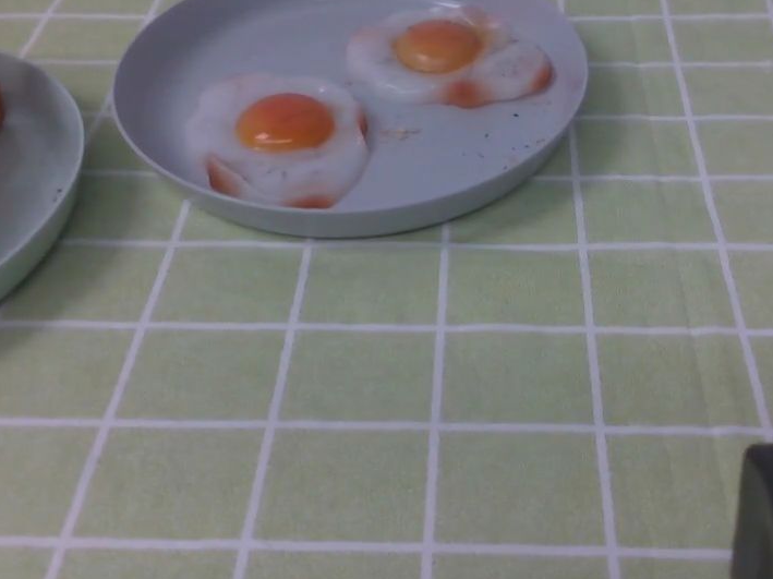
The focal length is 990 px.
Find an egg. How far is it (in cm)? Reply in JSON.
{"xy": [438, 55], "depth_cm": 41.1}
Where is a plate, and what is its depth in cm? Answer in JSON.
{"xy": [269, 22], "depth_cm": 44.8}
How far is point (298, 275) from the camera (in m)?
0.333
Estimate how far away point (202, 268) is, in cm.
33.6
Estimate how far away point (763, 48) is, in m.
0.433
